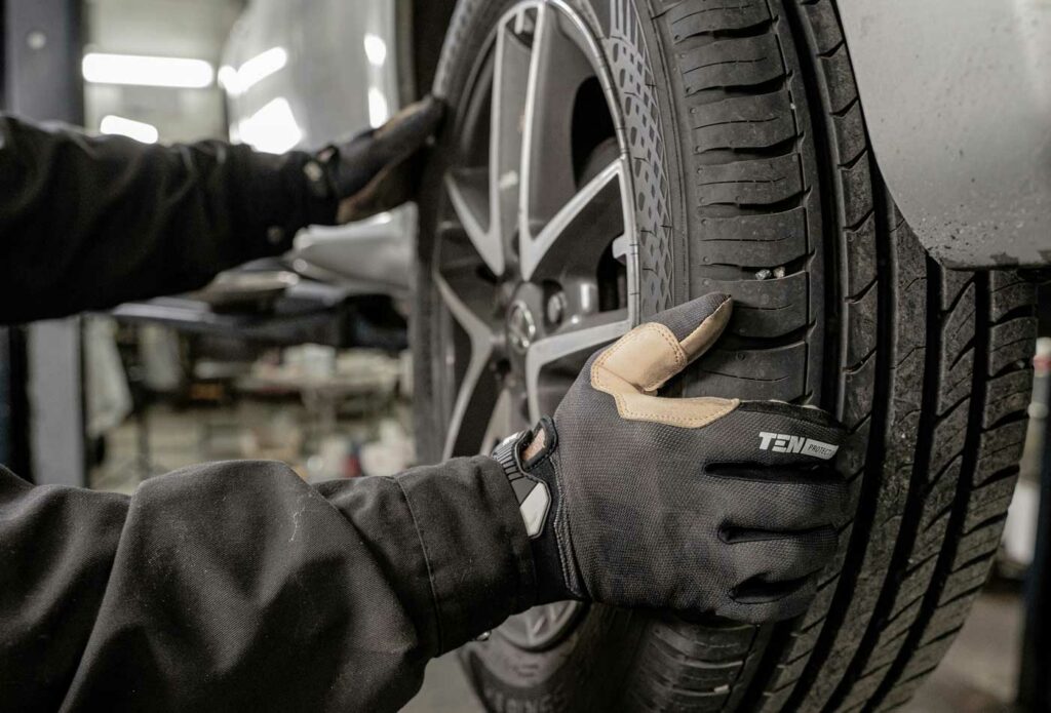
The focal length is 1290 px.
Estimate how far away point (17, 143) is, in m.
0.96
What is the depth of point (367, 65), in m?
1.11
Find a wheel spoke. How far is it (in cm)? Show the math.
Pixel: (508, 123)
Edge pixels: (501, 247), (518, 13)
Span in the image = sqrt((518 - 501)^2 + (247 - 13)^2) = 235 px
Actual span: about 15.6 cm
Depth = focal length * actual span / span in the image = 1290 * 15.6 / 235 = 85.6 cm
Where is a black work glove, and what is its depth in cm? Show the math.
Pixel: (677, 484)
Edge pixels: (508, 440), (835, 531)
Span in the image = sqrt((835 - 508)^2 + (531 - 440)^2) = 339 px
Actual span: about 16.5 cm
Depth = focal length * actual span / span in the image = 1290 * 16.5 / 339 = 62.8 cm
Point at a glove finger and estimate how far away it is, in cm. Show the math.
Pixel: (665, 344)
Edge pixels: (602, 390), (732, 303)
Span in the image = sqrt((732 - 602)^2 + (390 - 303)^2) = 156 px
Actual span: about 7.6 cm
Depth = focal length * actual span / span in the image = 1290 * 7.6 / 156 = 62.8 cm
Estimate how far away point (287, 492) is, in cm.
64.1
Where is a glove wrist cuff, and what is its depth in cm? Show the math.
Pixel: (537, 505)
Edge pixels: (524, 432), (554, 599)
Span in the image = sqrt((554 - 524)^2 + (599 - 432)^2) = 170 px
Actual span: about 8.8 cm
Depth = focal length * actual span / span in the image = 1290 * 8.8 / 170 = 66.8 cm
